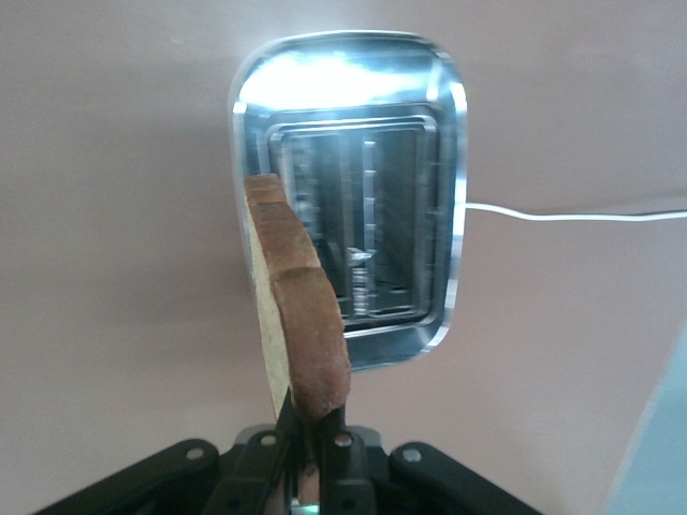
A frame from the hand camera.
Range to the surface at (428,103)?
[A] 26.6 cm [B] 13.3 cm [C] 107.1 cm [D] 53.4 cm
A
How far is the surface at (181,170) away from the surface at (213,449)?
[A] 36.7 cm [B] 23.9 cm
A
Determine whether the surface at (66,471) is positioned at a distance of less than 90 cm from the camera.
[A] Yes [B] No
A
